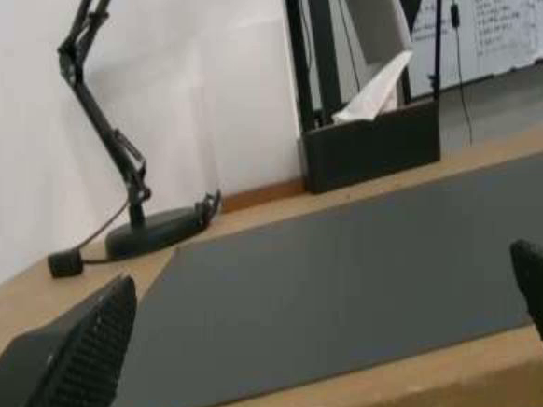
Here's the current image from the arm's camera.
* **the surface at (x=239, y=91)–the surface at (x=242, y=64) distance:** 36 mm
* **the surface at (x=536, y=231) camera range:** 421 mm
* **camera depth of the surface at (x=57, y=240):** 891 mm
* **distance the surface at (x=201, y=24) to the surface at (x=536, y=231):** 625 mm
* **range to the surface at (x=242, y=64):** 846 mm
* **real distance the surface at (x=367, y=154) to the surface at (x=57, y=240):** 603 mm
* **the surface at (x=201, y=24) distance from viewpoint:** 844 mm
